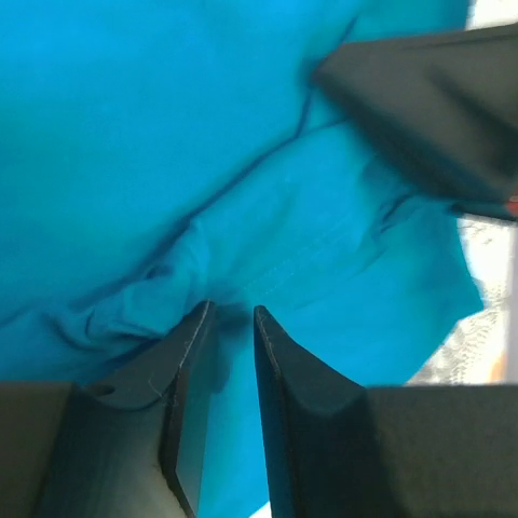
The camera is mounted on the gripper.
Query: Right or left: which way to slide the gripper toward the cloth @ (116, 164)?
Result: left
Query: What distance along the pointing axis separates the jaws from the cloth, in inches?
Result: around 0.6 inches
